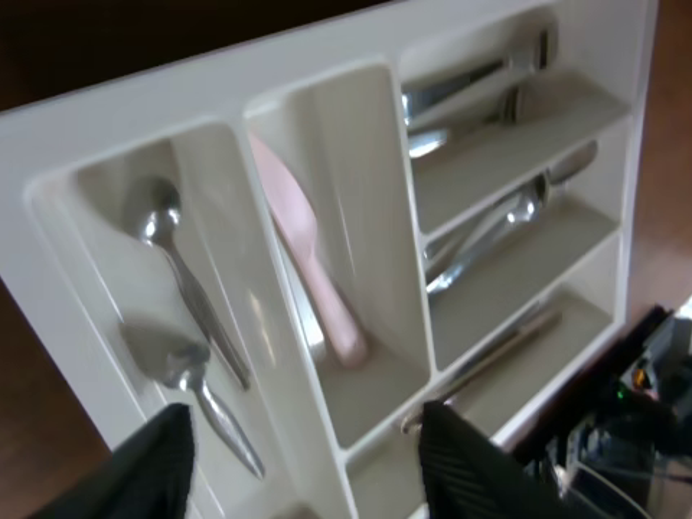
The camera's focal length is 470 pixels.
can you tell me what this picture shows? a robot or hand-held gripper's black fingers are over a white cutlery tray holding spoons, a pink utensil and other metal cutlery on a dark brown surface.
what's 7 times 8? 7 times 8 is 56.
Say the depth of the point near (6, 216). 135 millimetres
does point (231, 283) sit further than 100 millimetres away from the lens yes
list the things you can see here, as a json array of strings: ["white cutlery tray", "metal spoons", "pink utensil", "other metal cutlery", "black gripper fingers", "brown surface"]
Find the distance between point (426, 317) and the camera. 276 millimetres
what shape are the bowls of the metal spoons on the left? rounded ovals
What's the distance to point (178, 492) from the camera position? 84 millimetres
